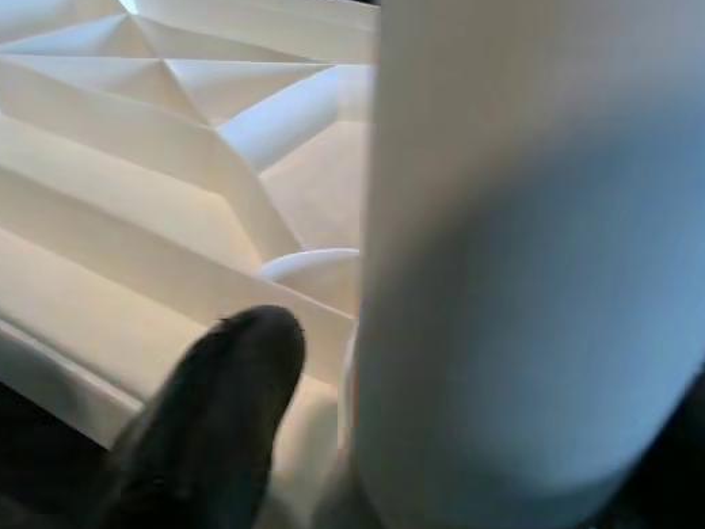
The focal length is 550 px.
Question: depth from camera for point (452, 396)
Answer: I'd estimate 5.3 cm.

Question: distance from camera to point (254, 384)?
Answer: I'd say 7.6 cm.

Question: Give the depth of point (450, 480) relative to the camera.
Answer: I'd estimate 5.7 cm.

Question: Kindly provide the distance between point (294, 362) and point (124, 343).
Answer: They're about 7.7 cm apart.

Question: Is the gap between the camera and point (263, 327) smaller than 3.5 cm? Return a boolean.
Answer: false

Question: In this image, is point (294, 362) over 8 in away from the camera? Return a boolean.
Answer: false

